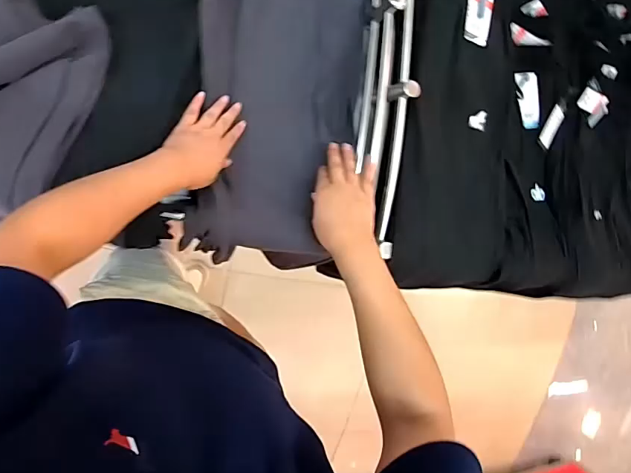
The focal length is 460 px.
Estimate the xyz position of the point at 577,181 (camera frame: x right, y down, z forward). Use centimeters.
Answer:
(55.4, -8.4, 83.3)

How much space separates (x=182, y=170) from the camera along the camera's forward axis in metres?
0.516

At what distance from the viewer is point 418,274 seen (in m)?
0.698

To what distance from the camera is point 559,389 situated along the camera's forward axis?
6.727ft

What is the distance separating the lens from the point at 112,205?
0.425 meters

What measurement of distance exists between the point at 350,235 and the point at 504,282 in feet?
1.235

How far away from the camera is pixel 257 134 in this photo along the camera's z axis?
0.668m

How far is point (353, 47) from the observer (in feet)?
2.295

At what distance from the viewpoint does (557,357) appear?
1.991 meters

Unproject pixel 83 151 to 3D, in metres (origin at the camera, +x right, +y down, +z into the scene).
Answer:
(-0.294, -0.106, 0.522)

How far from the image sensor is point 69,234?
368 millimetres

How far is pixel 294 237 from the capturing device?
2.151ft

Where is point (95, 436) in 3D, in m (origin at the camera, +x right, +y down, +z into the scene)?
(-0.123, 0.128, 0.238)

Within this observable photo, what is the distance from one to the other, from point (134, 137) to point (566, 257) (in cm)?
81.6
